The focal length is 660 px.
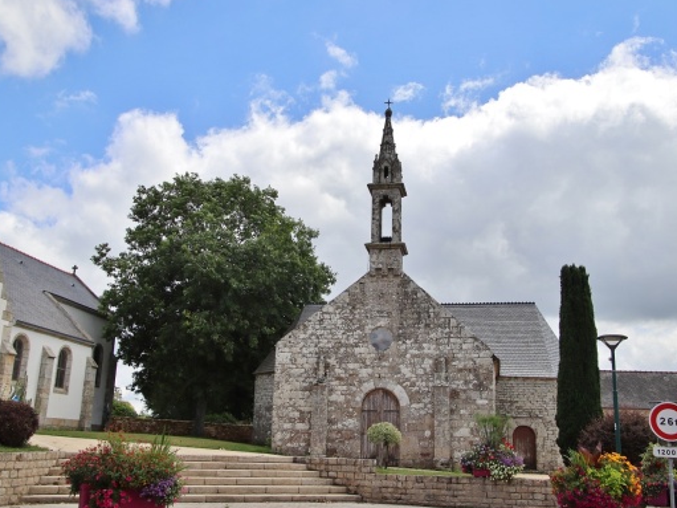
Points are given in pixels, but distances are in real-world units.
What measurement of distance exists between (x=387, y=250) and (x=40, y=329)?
50.6ft

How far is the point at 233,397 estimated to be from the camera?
36.4 m

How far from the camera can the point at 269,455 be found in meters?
21.7

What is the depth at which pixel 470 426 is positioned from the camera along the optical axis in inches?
958

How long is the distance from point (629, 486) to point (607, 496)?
583mm

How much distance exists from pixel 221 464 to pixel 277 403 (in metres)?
7.85

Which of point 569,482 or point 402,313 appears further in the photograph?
point 402,313

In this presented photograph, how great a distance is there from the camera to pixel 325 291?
3906 cm

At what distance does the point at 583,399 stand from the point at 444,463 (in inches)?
215

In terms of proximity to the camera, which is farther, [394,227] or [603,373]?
[603,373]

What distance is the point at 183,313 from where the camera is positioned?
31.9m

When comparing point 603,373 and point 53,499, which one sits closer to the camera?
point 53,499

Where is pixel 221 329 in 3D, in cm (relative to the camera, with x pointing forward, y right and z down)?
(3078, -547, 355)

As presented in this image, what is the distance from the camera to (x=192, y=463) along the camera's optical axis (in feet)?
58.3

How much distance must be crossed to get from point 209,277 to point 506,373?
14.4m

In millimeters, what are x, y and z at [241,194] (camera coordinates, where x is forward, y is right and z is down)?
(37927, -5591, -3444)

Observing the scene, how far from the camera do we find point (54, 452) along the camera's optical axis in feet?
54.5

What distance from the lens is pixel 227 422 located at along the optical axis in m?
34.9

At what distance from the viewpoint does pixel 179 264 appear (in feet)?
109

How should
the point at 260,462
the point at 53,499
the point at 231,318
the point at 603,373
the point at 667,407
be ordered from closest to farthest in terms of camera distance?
the point at 667,407
the point at 53,499
the point at 260,462
the point at 231,318
the point at 603,373

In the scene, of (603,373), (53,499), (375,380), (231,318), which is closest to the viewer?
(53,499)

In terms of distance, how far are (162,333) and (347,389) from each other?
37.1 ft

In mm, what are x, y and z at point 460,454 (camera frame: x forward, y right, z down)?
(24088, 4482, 7357)
